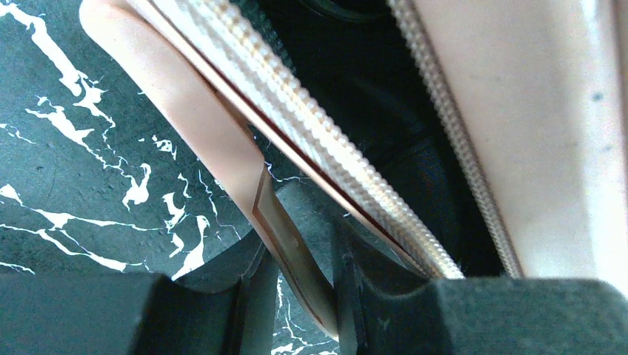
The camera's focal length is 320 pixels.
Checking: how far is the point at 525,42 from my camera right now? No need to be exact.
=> 3in
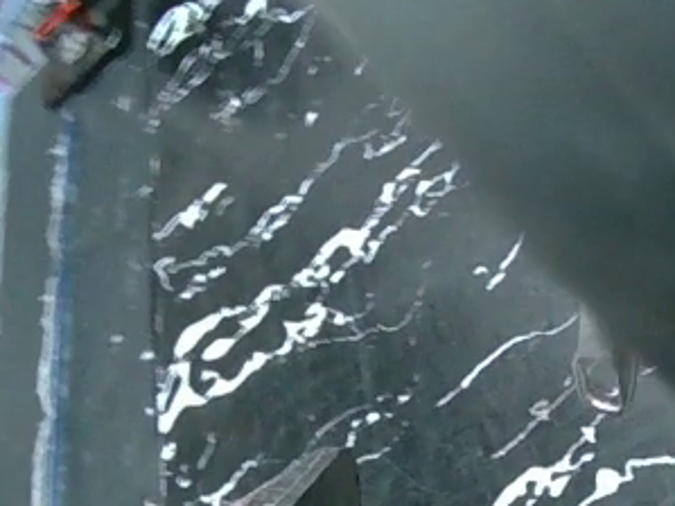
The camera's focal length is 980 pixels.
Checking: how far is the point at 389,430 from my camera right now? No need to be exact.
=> 12in
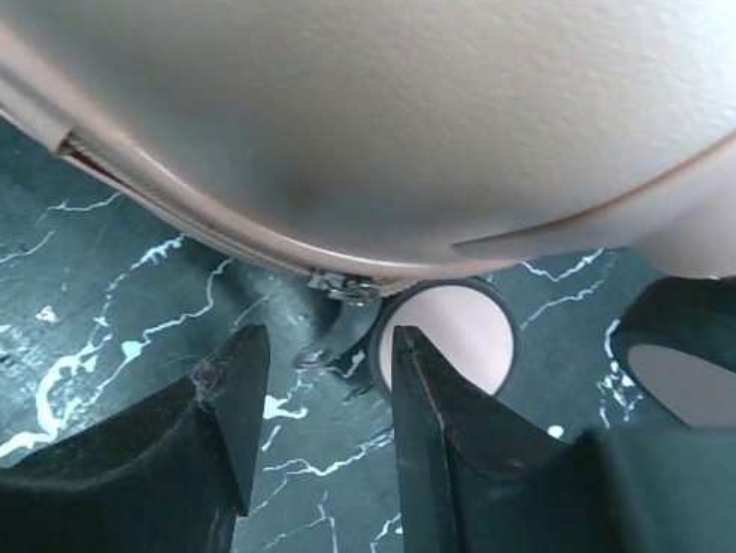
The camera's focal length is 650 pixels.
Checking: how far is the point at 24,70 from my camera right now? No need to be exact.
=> 4in
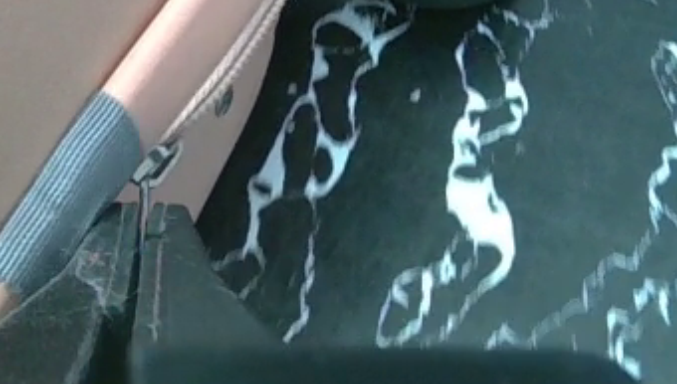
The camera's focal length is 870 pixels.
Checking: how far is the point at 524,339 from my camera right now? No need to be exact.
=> 9in
